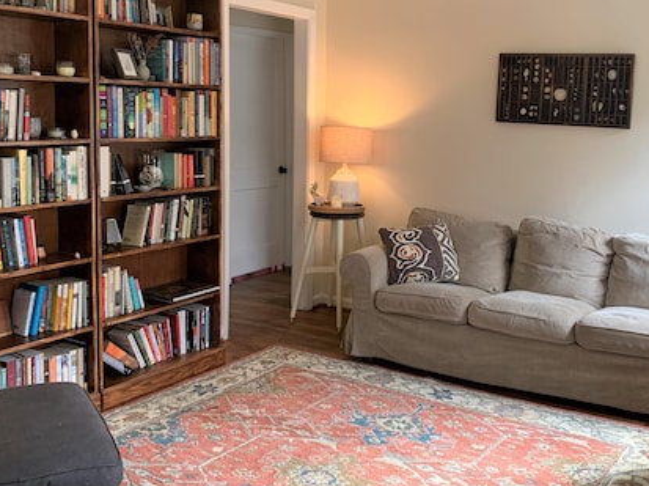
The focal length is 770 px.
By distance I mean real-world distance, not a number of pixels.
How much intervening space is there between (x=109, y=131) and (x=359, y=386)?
6.08 feet

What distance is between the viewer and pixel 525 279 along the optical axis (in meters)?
4.49

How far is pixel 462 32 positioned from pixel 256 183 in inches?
102

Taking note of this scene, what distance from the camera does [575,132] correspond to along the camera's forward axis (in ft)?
15.2

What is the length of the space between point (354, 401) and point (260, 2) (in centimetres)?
263

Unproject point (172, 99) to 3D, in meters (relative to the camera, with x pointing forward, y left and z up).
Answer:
(4.19, 0.82, 0.78)

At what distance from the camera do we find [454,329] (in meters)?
4.26

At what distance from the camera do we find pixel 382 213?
5.54 metres

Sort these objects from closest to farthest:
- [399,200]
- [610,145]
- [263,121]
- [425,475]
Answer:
[425,475] → [610,145] → [399,200] → [263,121]

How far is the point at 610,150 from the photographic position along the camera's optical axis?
451cm

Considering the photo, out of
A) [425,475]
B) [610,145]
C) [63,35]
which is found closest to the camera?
[425,475]

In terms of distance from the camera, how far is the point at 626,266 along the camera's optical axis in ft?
13.7

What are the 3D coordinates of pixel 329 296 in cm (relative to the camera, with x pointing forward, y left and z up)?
(588, -4, -40)

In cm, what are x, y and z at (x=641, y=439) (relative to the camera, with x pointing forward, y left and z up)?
(351, -148, -92)

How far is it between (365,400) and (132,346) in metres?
1.25

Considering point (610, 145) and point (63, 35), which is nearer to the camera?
point (63, 35)

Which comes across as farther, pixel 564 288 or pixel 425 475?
pixel 564 288

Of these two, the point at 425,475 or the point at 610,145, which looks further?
the point at 610,145

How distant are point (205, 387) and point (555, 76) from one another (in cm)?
278

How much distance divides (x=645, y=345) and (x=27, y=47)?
3.29m

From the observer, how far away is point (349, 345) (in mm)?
4633

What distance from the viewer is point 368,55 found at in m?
5.42

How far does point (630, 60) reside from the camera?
4362 mm
